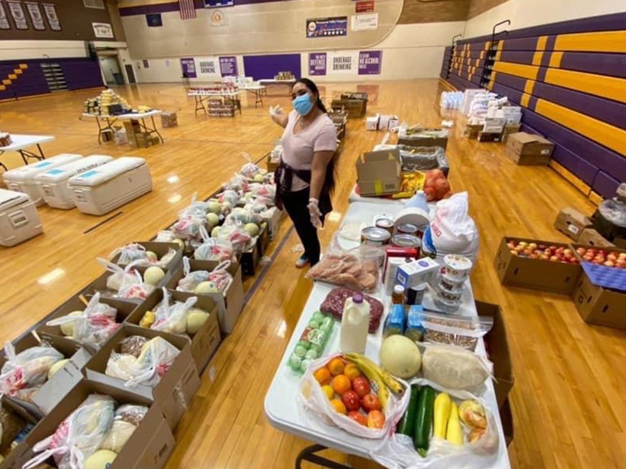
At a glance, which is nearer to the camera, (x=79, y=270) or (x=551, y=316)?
(x=551, y=316)

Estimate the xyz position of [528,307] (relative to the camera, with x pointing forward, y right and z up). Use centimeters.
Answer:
(239, 151, -51)

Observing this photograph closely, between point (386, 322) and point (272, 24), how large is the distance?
18.5 meters

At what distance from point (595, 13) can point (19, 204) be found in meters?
6.81

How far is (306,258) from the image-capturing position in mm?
2817

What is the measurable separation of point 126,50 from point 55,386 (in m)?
23.3

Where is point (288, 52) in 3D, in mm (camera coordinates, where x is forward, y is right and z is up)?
(16342, -1267, 9206)

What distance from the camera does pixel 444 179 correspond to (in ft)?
7.15

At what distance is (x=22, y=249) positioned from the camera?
3087 millimetres

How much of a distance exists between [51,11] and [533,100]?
65.6 feet

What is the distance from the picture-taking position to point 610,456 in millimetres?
1565

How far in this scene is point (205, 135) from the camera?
23.3ft

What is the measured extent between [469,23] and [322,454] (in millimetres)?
15945

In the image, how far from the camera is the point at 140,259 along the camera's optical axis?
224cm

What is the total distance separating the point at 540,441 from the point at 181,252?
2.37 meters

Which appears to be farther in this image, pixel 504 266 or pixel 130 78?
pixel 130 78

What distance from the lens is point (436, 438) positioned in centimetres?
85

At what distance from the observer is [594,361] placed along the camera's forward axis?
2013 mm

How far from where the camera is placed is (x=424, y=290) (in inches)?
49.1

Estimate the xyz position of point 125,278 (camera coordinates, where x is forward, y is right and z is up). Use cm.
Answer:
(207, -125, -29)

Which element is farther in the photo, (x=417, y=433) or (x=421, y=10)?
(x=421, y=10)

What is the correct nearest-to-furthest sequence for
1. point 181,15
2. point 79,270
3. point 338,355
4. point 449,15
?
1. point 338,355
2. point 79,270
3. point 449,15
4. point 181,15

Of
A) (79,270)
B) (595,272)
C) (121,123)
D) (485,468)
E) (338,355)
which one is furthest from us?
(121,123)
